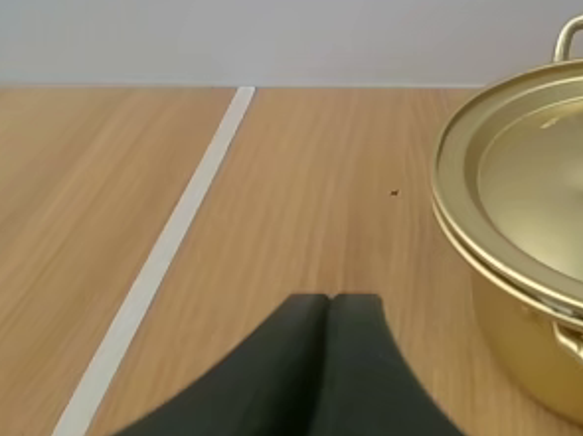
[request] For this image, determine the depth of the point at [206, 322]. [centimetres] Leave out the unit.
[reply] 33.1
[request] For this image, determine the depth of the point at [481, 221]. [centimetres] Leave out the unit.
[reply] 25.0
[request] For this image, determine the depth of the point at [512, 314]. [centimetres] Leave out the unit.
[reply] 24.9
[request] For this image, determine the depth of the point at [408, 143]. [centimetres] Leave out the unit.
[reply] 43.0
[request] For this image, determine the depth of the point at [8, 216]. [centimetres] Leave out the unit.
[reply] 41.3
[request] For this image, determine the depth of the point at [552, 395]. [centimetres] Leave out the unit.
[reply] 25.9
